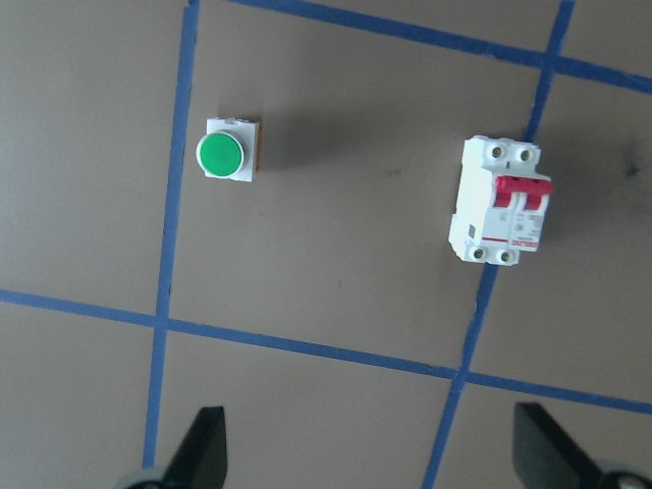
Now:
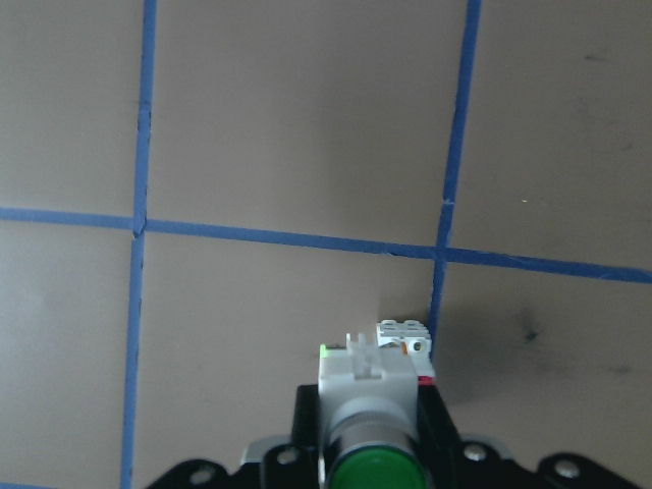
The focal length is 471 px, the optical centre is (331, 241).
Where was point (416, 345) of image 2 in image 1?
[523, 154]
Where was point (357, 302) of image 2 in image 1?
[445, 112]
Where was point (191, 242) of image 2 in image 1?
[257, 18]
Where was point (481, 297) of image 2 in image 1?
[585, 120]
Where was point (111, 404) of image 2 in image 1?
[146, 210]
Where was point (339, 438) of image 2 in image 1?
moved
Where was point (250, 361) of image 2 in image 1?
[312, 172]
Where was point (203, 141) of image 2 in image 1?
out of view
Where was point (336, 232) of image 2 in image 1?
[434, 22]
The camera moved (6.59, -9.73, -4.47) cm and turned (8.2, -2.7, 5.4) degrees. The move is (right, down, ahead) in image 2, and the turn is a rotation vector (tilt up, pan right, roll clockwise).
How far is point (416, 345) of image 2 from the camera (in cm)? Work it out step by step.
Match in image 1: (523, 154)
Lens distortion: small
Corrected for the turn = (523, 154) rotated by (-8.2, 2.7, -5.4) degrees = (540, 203)
Shift in y = 203 - 345 = -142 px
Pixels from centre = 203 - 241 = -38 px
Depth = (focal length * move down - pixels from centre * move ahead) / shift = (471 * (-9.73) - (-38) * (-4.47)) / (-142) = (-4582.83 - 169.86) / (-142) = -4752.69 / (-142) = 33.5 cm
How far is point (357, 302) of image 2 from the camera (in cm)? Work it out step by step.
Match in image 1: (445, 112)
Lens distortion: small
Corrected for the turn = (445, 112) rotated by (-8.2, 2.7, -5.4) degrees = (456, 170)
Shift in y = 170 - 302 = -132 px
Pixels from centre = 170 - 241 = -71 px
Depth = (focal length * move down - pixels from centre * move ahead) / shift = (471 * (-9.73) - (-71) * (-4.47)) / (-132) = (-4582.83 - 317.37) / (-132) = -4900.2 / (-132) = 37.1 cm
